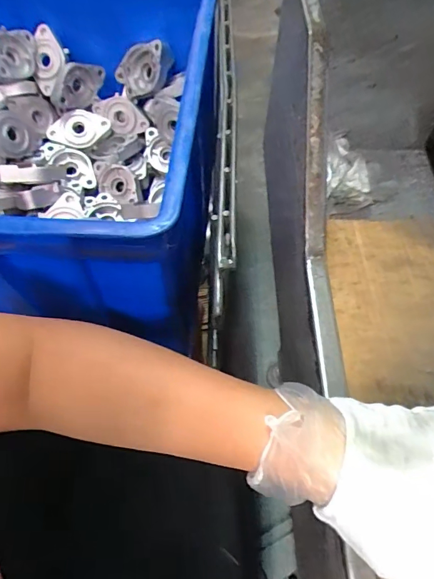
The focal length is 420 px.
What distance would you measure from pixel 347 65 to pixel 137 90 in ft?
1.09

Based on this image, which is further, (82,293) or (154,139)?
(154,139)

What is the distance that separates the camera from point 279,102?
1.560 ft

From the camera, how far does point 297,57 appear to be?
1.315 feet

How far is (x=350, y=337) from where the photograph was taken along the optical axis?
1.091ft

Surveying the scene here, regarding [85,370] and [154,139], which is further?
[154,139]

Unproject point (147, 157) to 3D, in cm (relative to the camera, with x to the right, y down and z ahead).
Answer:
(-12.0, -23.0, 72.6)

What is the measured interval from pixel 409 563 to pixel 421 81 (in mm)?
583

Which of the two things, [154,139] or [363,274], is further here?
[154,139]

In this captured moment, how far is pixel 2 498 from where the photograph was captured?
0.53 metres

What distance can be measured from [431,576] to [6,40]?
78.5cm

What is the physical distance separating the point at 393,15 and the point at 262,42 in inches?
77.87

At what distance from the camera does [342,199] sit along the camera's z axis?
54.7 cm

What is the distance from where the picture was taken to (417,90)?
22.83 inches

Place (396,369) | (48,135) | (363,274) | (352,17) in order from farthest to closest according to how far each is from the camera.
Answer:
(48,135) > (352,17) > (363,274) > (396,369)

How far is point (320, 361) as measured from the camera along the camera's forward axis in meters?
0.30

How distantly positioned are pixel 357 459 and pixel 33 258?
290 millimetres

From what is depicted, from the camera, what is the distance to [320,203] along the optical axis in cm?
34.3

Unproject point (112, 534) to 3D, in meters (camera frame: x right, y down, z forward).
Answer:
(-0.135, 0.316, 0.538)

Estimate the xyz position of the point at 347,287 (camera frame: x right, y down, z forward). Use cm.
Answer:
(11.3, -0.2, 36.1)

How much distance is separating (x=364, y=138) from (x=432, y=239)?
0.976 ft

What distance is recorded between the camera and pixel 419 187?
61.4cm

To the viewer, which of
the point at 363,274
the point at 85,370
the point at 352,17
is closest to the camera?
the point at 85,370
